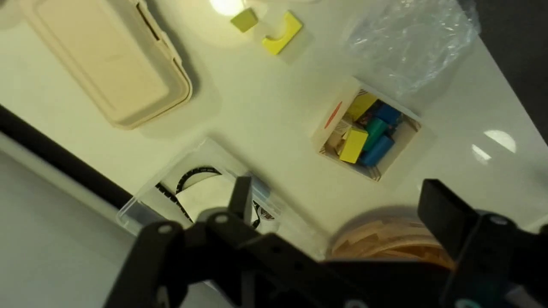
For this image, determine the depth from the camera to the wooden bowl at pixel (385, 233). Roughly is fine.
Approximately 56 cm.

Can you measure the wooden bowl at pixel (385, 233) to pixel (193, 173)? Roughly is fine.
Approximately 37 cm.

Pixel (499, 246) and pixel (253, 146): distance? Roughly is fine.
Approximately 51 cm.

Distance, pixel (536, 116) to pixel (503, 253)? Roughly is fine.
Approximately 67 cm.

